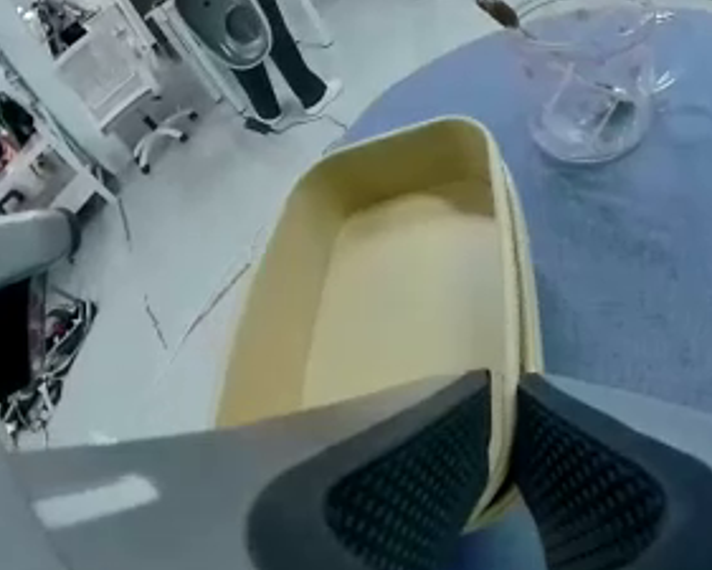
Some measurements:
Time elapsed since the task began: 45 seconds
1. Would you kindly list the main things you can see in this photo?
I can see a pale yellow container, a clear glass vessel, a table with a blue surface, dark gripper fingers, a light floor and part of a person's legs.
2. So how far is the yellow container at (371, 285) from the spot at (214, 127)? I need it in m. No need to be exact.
2.50
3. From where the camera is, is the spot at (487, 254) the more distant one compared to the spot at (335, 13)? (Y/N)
N.
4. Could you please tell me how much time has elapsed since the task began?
45 seconds have elapsed since the task began.
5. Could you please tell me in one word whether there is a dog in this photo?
No
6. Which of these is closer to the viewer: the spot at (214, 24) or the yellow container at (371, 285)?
yellow container at (371, 285)
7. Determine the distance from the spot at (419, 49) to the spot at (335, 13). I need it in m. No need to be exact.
1.36
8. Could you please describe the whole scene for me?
A gripper with dark, textured fingers is holding the edge of a pale yellow container beside a round table with a blue surface. A clear glass vessel sits on the table. In the background there is a light floor with equipment, cables and the legs of someone wearing dark trousers.
